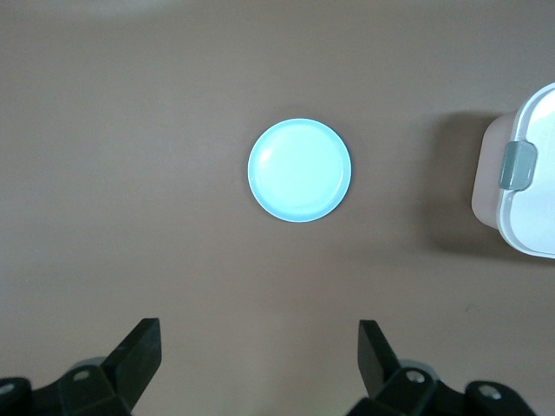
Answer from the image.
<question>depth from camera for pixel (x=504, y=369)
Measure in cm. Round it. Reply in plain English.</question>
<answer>About 64 cm from the camera.</answer>
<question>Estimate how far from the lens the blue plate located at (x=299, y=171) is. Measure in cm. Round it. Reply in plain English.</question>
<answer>The depth is 61 cm.</answer>
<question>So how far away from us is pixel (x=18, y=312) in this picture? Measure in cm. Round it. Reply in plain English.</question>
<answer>Roughly 70 cm from the viewpoint.</answer>
